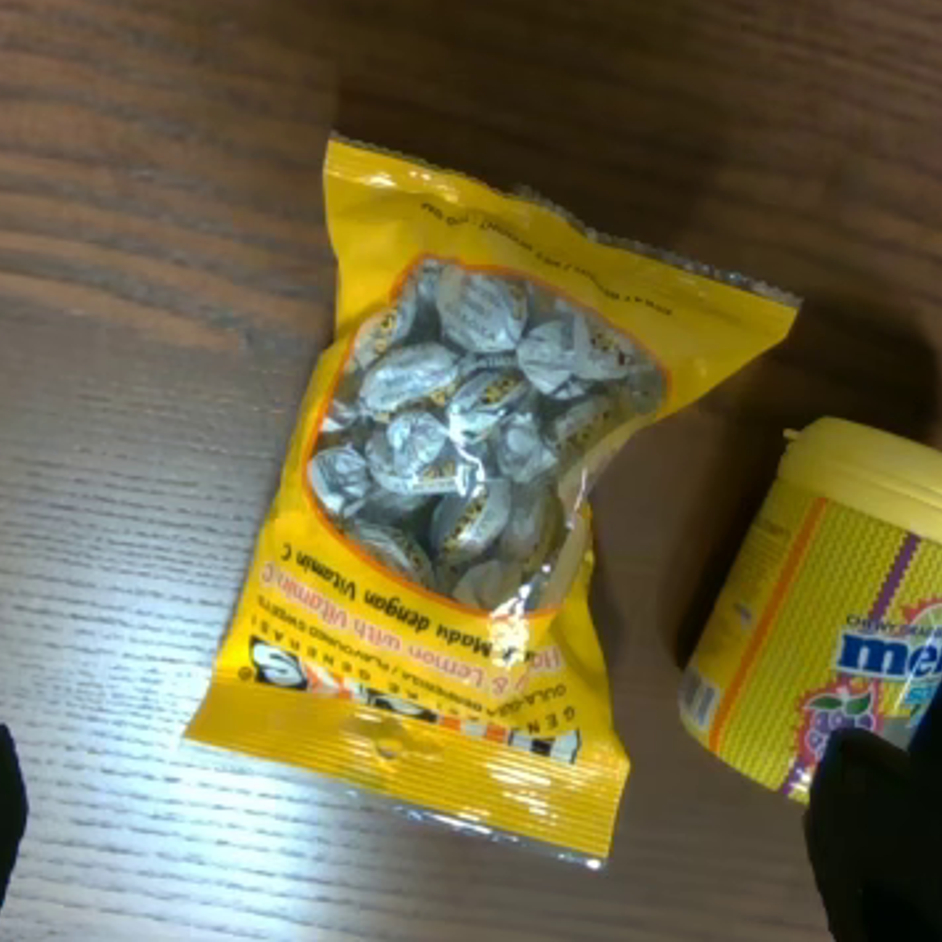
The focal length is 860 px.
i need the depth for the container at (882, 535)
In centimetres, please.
Roughly 20.2 centimeters.
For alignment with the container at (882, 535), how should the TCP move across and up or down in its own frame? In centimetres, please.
Right 11.2 centimeters / down 3.1 centimeters.
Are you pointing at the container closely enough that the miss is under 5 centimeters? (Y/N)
N.
